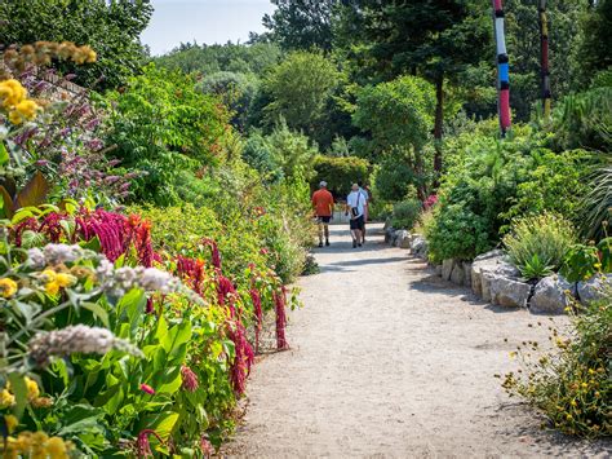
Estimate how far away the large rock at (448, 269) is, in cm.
1323.8
